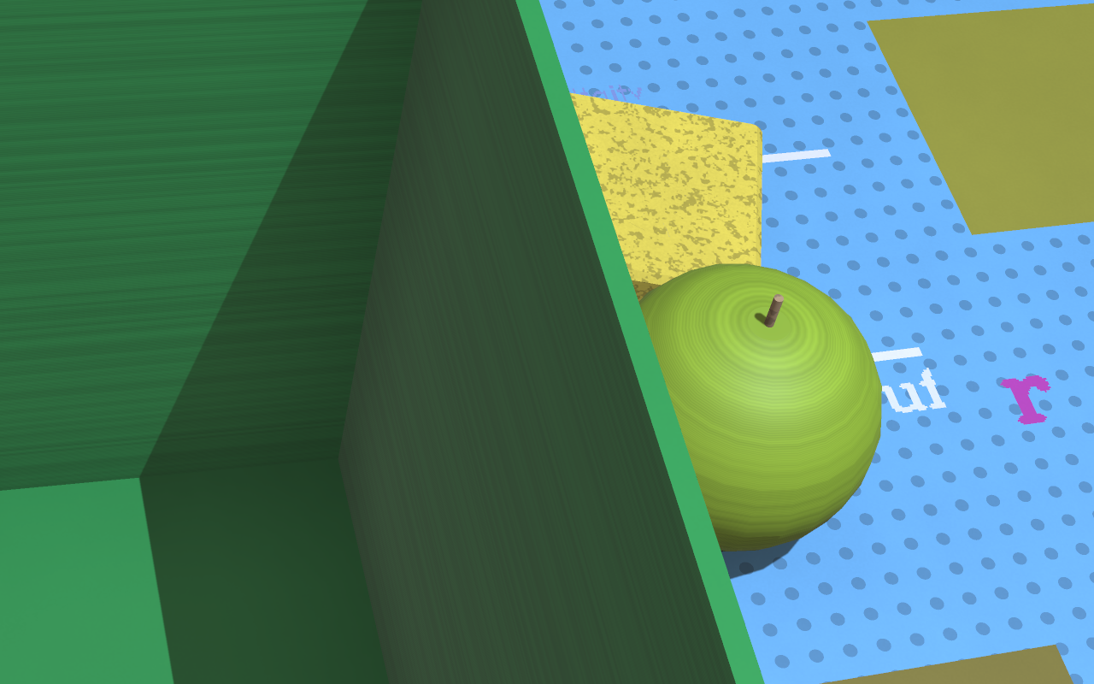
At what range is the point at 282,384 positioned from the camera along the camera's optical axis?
61.8cm

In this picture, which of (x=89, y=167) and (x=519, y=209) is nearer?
(x=519, y=209)

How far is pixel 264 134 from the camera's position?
543 millimetres

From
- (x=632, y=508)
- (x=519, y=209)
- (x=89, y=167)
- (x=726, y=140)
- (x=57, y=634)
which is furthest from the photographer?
(x=726, y=140)

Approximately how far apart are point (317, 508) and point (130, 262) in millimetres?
101

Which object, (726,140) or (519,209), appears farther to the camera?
(726,140)

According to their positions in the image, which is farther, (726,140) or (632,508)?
(726,140)

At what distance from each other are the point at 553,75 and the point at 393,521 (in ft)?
0.581

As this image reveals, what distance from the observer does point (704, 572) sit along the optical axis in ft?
1.247

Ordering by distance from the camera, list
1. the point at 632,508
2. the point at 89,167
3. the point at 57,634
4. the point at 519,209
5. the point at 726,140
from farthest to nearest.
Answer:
the point at 726,140, the point at 57,634, the point at 89,167, the point at 519,209, the point at 632,508

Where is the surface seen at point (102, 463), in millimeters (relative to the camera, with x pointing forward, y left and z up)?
(626, 113, -31)

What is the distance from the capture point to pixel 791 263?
0.726 metres

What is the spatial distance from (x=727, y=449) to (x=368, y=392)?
90 millimetres

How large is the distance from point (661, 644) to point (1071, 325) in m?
0.361

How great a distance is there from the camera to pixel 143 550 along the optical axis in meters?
0.621

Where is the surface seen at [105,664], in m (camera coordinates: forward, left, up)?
(0.599, 0.108, -0.079)

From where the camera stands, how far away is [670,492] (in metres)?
0.391

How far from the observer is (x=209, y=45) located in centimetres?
51.7

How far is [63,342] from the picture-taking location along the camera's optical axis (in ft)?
1.916

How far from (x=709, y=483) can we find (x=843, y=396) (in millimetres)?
40

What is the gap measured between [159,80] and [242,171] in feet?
0.120

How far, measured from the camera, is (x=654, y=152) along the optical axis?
69.4 centimetres

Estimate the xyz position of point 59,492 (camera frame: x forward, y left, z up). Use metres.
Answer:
(0.628, 0.125, -0.038)
